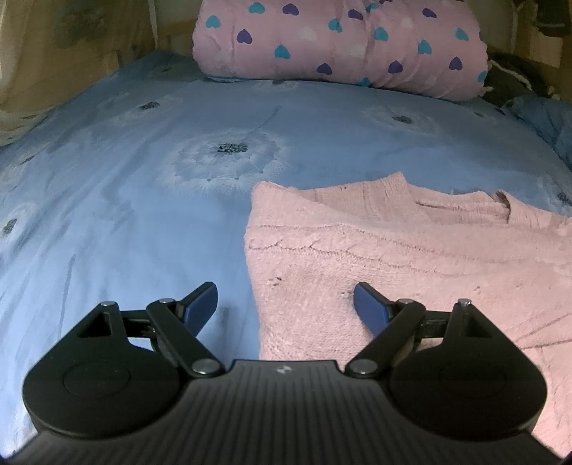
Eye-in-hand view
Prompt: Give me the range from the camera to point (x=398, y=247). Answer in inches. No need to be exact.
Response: Point (x=398, y=247) sits 7 in from the camera.

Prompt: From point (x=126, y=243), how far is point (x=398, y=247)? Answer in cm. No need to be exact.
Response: Taking depth into account, point (x=126, y=243) and point (x=398, y=247) are 24 cm apart.

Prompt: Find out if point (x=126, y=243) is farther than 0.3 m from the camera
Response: no

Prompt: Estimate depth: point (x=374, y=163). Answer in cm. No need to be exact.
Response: Relative to the camera, point (x=374, y=163) sits at a depth of 32 cm.

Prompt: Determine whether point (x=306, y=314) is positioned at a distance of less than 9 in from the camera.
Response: yes

